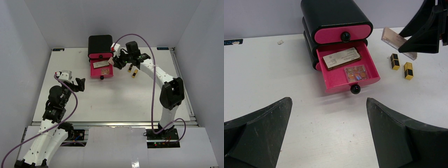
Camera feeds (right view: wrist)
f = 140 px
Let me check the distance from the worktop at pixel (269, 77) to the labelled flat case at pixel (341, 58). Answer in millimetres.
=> 258 mm
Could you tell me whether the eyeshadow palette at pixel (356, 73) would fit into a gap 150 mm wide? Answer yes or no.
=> yes
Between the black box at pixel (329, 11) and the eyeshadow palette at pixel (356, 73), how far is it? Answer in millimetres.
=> 208 mm
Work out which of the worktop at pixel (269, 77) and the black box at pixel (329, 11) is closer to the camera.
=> the black box
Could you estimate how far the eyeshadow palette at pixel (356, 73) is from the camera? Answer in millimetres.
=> 443 mm
